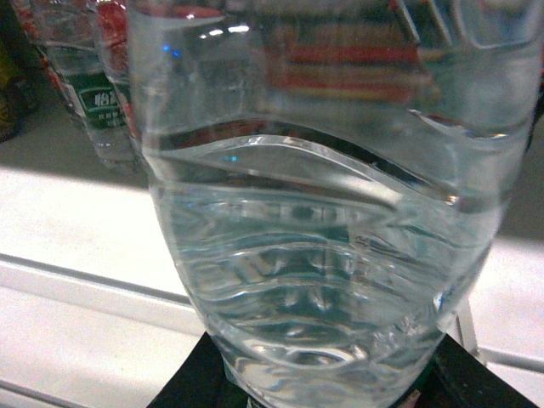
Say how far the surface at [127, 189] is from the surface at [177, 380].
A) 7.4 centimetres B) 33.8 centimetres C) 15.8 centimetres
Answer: B)
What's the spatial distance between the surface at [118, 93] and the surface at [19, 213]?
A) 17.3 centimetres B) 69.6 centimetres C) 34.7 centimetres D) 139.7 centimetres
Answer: A)
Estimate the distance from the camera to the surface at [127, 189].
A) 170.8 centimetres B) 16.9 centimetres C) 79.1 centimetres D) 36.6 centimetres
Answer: D)
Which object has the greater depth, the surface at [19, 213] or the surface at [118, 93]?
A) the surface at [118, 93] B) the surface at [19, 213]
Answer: B)
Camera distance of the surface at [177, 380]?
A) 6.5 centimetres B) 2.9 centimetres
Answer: A)
